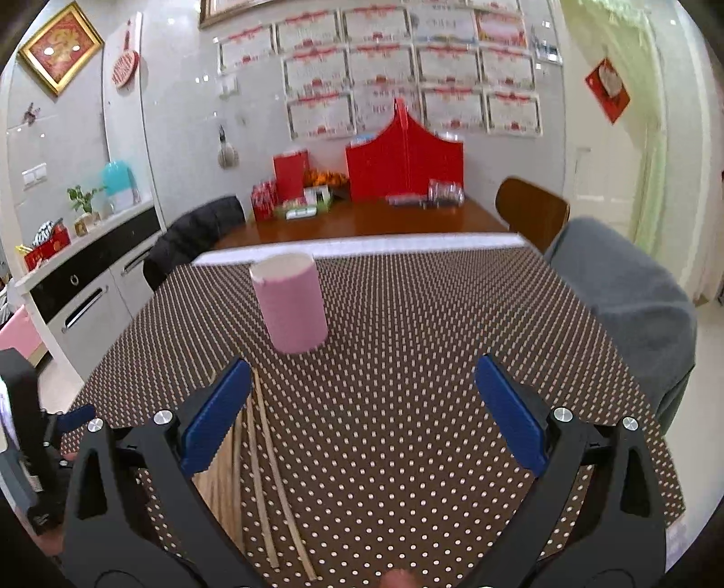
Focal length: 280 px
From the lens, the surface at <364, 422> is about 24.6 centimeters away.
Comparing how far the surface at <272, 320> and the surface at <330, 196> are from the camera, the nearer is the surface at <272, 320>.
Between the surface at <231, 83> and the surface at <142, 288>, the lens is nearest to the surface at <231, 83>.
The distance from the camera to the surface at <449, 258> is 51.9 centimeters.
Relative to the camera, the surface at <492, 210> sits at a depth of 113.9 centimeters.
